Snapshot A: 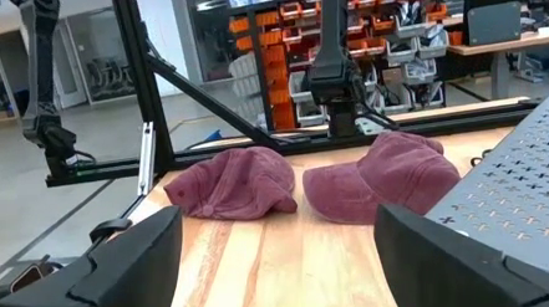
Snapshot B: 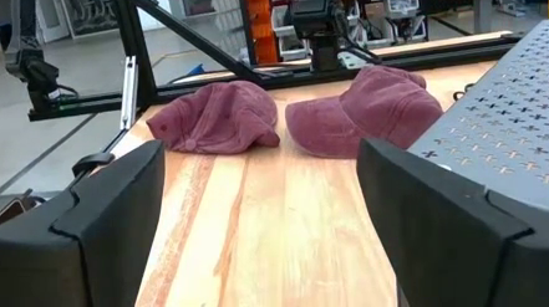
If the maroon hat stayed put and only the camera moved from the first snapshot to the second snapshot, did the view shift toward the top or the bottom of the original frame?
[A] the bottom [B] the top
[A] the bottom
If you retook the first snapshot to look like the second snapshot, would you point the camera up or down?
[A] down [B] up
[A] down
